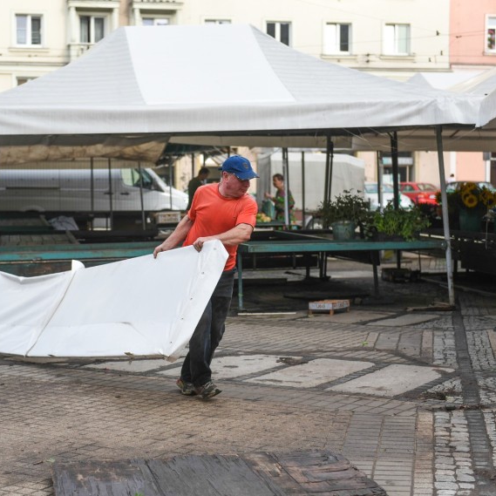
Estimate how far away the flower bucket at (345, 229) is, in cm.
1208.6
